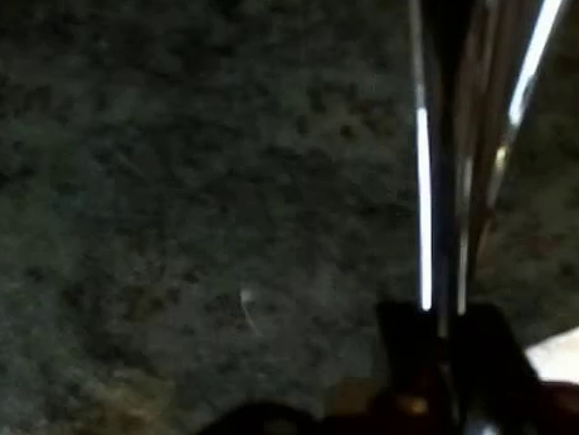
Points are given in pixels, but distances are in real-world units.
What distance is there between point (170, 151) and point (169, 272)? Roughly 3.3 cm
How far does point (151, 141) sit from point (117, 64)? Roughly 2.1 cm
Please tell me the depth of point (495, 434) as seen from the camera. Roughly 13.9 cm
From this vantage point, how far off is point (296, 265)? Roughly 25.1 cm
